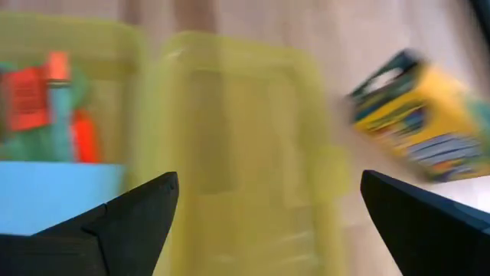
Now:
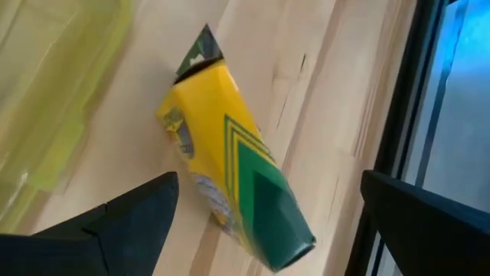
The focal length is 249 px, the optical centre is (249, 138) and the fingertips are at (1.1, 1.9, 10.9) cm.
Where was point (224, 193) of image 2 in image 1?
[473, 133]
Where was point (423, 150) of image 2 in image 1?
out of view
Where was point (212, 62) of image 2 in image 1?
[413, 68]
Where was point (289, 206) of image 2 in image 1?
out of view
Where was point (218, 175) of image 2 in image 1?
[464, 125]
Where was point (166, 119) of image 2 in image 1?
[377, 122]
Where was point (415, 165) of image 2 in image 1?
out of view
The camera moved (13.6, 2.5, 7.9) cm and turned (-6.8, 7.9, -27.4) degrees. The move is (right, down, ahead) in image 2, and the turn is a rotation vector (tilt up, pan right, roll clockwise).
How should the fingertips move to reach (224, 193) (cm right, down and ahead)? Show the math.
Match in image 1: (473, 133)
Lens distortion: small
Corrected for the turn = (473, 133) rotated by (6.8, -7.9, 27.4) degrees = (403, 191)
Shift in x = 403 - 224 = 179 px
Pixels from centre = 403 - 249 = 154 px
Depth = (focal length × move right - pixels from centre × move ahead) / shift = (249 × 13.6 - 154 × 7.9) / 179 = (3386.4 - 1216.6) / 179 = 2169.8 / 179 = 12.1 cm
Right of the camera = (x - centre x) × depth / focal length = (224 - 249) × 12.1 / 249 = -1.2 cm
Down from the camera = (y - centre y) × depth / focal length = (193 - 138) × 12.1 / 249 = 2.7 cm
From the fingertips = (right, down, depth) - fingertips = (-1.2, 2.7, 12.1) - (1.1, 1.9, 10.9) = (-2.3, 0.8, 1.2) cm
Would closing now pinch that exact spot? maybe
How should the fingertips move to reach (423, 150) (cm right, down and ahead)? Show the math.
Match in image 1: out of view, so can't triangulate
Depth ≈ 26.1 cm
Right of the camera ≈ 18.5 cm
Down from the camera ≈ 1.3 cm
From the fingertips = (right, down, depth) - fingertips = (18.5, 1.3, 26.1) - (1.1, 1.9, 10.9) = (17.4, -0.6, 15.2) cm
Would closing now pinch that exact spot? no
